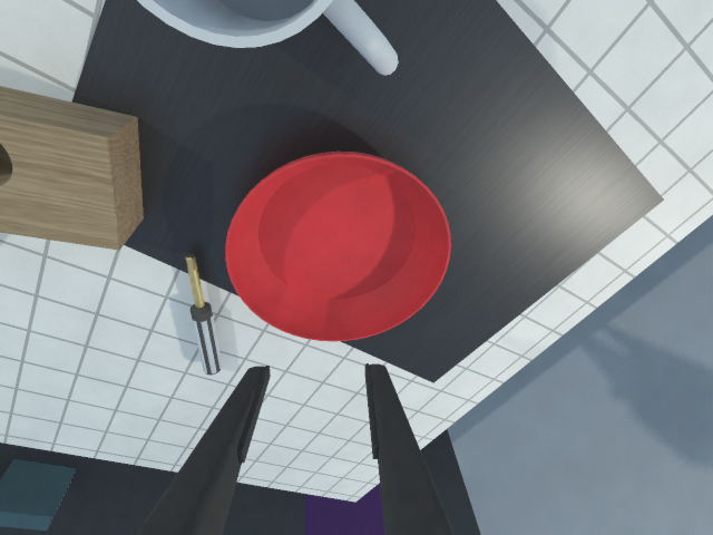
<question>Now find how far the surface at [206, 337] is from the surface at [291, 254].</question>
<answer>About 9.8cm</answer>
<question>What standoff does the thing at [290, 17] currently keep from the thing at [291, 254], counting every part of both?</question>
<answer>About 4.5cm</answer>
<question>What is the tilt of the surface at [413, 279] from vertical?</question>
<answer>About 33 degrees</answer>
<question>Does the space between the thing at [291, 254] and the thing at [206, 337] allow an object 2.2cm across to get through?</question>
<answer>Yes</answer>
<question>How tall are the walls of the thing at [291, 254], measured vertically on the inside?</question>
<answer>About 3.0cm</answer>
